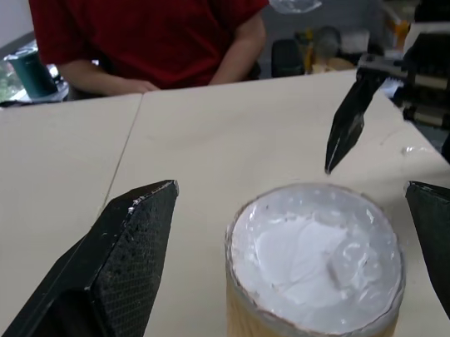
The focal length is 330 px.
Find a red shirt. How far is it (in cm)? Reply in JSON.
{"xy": [152, 17], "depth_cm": 78.1}
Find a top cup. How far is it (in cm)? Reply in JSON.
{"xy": [314, 275], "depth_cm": 12.0}
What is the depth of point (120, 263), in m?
0.06
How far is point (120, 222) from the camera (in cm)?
6.8
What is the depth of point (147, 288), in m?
0.07
